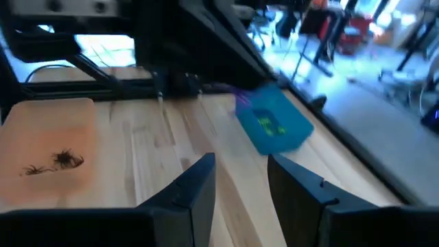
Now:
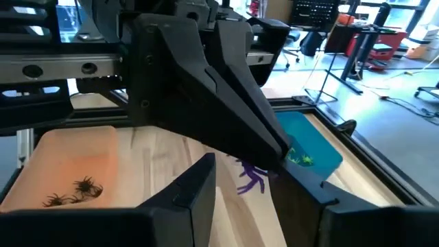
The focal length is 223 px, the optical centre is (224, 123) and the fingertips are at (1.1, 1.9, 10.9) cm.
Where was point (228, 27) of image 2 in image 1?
out of view
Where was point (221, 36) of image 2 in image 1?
out of view
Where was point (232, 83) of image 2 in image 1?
[225, 24]
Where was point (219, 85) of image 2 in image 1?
[216, 25]
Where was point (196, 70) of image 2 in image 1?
[195, 11]
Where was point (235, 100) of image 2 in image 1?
[227, 38]
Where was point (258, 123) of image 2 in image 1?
[247, 55]
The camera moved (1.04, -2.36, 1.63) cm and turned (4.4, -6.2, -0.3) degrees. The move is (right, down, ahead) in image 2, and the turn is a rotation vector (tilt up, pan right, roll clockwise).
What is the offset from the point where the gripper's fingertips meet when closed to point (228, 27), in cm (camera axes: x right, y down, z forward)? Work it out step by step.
Same point in image 1: out of view, so can't triangulate
Depth by eye: about 12.0 cm
Right of the camera = (x - centre x) * depth / focal length = (228 - 224) * 12.0 / 223 = 0.2 cm
Down from the camera = (y - centre y) * depth / focal length = (27 - 123) * 12.0 / 223 = -5.2 cm
Offset = (right, down, depth) - fingertips = (0.2, -5.2, 12.0) - (1.1, 1.9, 10.9) = (-0.9, -7.1, 1.1) cm
If I closed now, would that point be between the fingertips? no
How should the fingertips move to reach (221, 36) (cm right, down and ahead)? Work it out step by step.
Same point in image 1: out of view, so can't triangulate
Depth by eye: about 11.6 cm
Right of the camera = (x - centre x) * depth / focal length = (221 - 224) * 11.6 / 223 = -0.2 cm
Down from the camera = (y - centre y) * depth / focal length = (36 - 123) * 11.6 / 223 = -4.5 cm
Offset = (right, down, depth) - fingertips = (-0.2, -4.5, 11.6) - (1.1, 1.9, 10.9) = (-1.3, -6.4, 0.7) cm
If I closed now, would that point be between the fingertips? no
